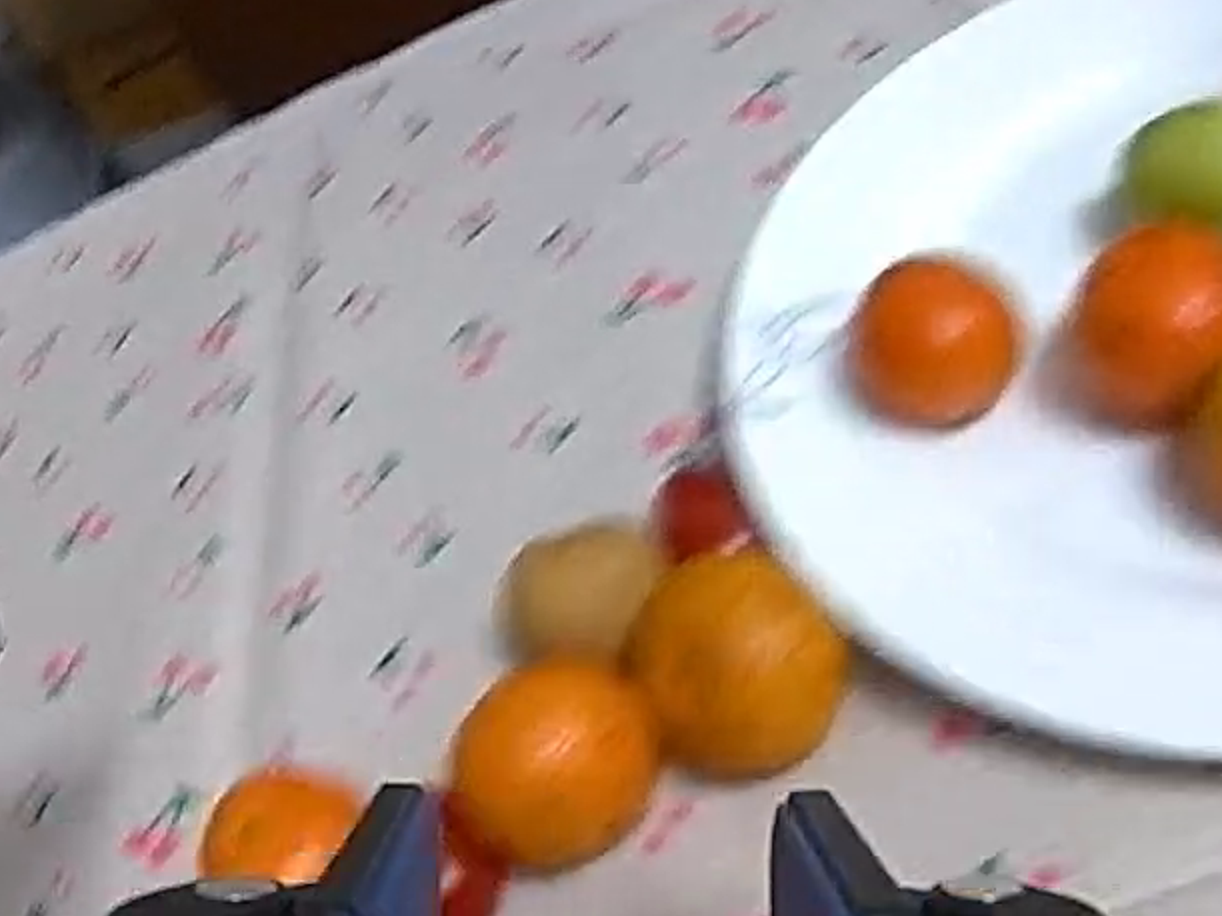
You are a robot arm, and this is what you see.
[request] If the robot was trying to centre the white plate at (1029, 567), did its aim overshoot to the left?
[reply] yes
[request] Suppose the white plate at (1029, 567) gets bumped leftward in the photo. Does that move it toward the centre?
[reply] yes
[request] If claim one is that the small orange at (551, 767) is narrower than the white plate at (1029, 567) and claim two is that the small orange at (551, 767) is wider than the white plate at (1029, 567), which is mistaken, claim one or claim two?
[reply] claim two
